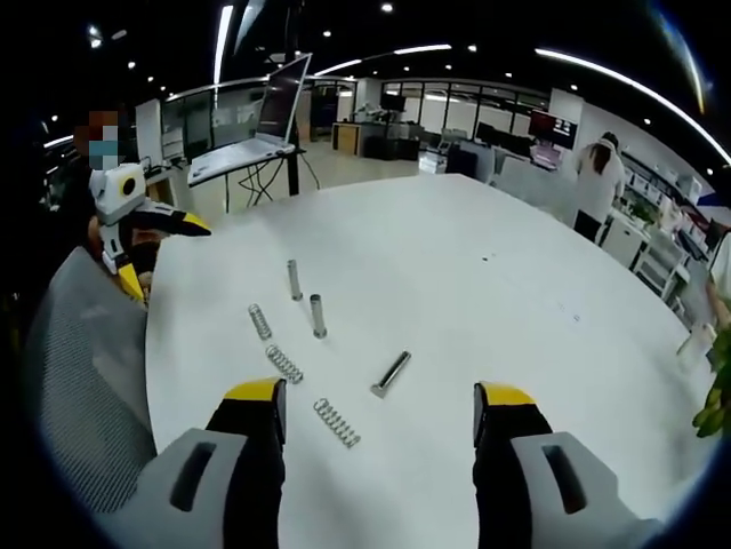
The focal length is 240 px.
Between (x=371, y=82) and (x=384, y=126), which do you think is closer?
(x=384, y=126)

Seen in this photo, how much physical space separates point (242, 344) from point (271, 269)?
151mm

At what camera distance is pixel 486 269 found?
0.415 metres

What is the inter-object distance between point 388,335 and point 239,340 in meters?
0.186

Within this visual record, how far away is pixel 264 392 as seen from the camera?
0.087m

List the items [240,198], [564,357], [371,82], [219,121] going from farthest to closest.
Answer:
[371,82]
[219,121]
[240,198]
[564,357]

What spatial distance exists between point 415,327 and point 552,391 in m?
0.206

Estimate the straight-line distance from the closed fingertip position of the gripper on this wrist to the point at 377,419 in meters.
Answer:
0.106

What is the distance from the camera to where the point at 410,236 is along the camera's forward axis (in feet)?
1.595

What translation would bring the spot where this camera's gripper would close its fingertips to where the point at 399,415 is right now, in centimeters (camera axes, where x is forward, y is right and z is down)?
(8.2, 2.0, 7.0)

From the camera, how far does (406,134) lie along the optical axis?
483.3 cm

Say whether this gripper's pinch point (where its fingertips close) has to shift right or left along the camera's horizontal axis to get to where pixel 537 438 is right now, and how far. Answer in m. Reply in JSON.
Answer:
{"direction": "right", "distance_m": 0.051}

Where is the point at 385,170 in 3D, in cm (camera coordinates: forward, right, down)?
(387.9, 18.5, -186.4)

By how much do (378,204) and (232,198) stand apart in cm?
268.3

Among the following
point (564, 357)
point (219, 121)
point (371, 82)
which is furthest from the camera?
point (371, 82)

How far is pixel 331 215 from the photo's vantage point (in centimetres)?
53.7

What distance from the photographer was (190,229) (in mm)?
256

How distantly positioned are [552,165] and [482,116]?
3.012 meters

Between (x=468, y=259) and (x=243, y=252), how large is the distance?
425 millimetres

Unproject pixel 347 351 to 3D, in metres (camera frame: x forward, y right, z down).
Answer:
(0.264, -0.030, 0.082)

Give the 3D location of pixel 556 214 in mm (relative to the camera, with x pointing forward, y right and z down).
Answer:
(949, 930, -331)

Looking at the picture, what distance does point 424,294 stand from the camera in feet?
1.149

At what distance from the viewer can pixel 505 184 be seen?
3.444ft

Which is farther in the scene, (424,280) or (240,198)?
(240,198)

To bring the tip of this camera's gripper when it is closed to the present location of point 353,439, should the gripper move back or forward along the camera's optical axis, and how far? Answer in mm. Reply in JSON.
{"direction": "forward", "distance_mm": 60}

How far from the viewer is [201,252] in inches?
15.64
